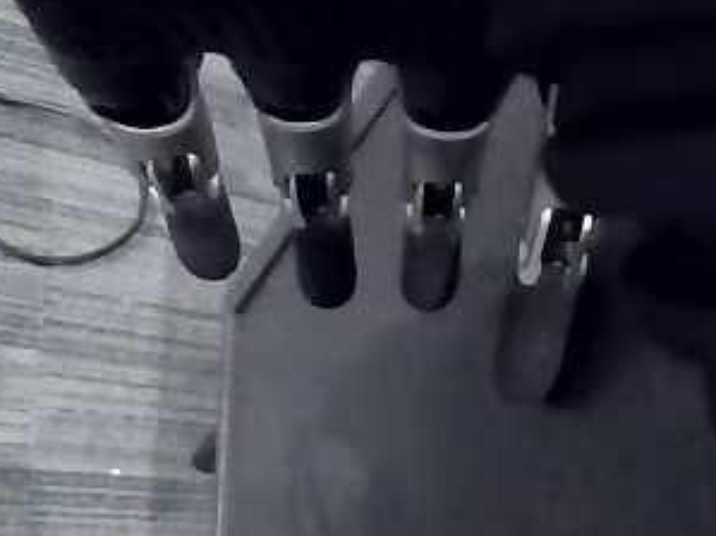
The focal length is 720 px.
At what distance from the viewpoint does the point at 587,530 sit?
12.6 cm

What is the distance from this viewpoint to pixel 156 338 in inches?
24.16

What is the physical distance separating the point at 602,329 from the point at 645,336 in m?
0.010

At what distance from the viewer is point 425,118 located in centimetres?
13.1

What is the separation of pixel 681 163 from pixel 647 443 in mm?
77

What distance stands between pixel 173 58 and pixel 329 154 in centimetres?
4.4

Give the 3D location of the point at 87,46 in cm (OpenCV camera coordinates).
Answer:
(-3.3, -2.6, 10.2)

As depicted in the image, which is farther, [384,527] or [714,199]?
[384,527]

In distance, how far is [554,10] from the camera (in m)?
0.057

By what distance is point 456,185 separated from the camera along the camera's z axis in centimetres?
14.9

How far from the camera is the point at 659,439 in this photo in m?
0.113

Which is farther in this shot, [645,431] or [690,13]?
[645,431]

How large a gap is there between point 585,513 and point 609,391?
24 mm

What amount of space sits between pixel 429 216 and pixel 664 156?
10.2 centimetres

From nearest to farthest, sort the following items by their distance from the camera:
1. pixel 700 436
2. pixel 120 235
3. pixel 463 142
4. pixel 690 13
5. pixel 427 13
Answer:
pixel 690 13, pixel 427 13, pixel 700 436, pixel 463 142, pixel 120 235

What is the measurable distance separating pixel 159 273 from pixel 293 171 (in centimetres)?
50.1

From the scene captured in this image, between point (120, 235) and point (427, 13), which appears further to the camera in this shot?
point (120, 235)

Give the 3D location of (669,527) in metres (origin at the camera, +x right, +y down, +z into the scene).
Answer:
(0.050, 0.042, 0.107)

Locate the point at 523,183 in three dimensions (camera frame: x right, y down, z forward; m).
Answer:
(0.039, -0.020, 0.172)

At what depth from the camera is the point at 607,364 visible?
129 mm

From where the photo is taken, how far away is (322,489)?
0.260 m

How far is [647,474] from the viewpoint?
11.4 cm

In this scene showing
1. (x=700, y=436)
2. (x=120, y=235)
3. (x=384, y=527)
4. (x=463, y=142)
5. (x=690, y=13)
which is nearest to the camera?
(x=690, y=13)
